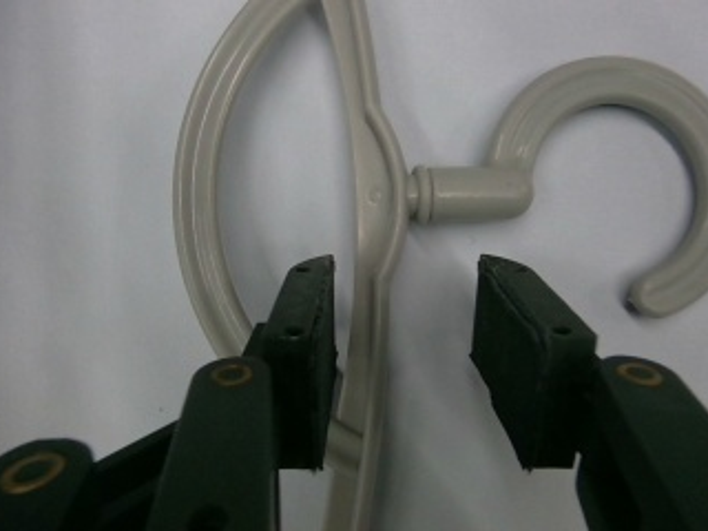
Operator: Does point [82, 25] lie beyond 10 centimeters of the camera?
A: Yes B: No
Robot: A
Operator: Taking depth into account, what's the distance between point [82, 25] and point [116, 403]?
A: 9.6 centimeters B: 18.3 centimeters C: 5.0 centimeters D: 2.6 centimeters
Robot: A
Operator: Point [448, 213] is how far from point [180, 339]?
A: 3.4 centimeters B: 1.6 centimeters C: 7.1 centimeters D: 0.8 centimeters
Robot: C
Operator: camera to point [175, 359] distance pls
A: 11.8 centimeters B: 25.4 centimeters
Robot: A
Operator: Which is farther out, point [257, 397] or point [116, 403]?
A: point [257, 397] B: point [116, 403]
Robot: B
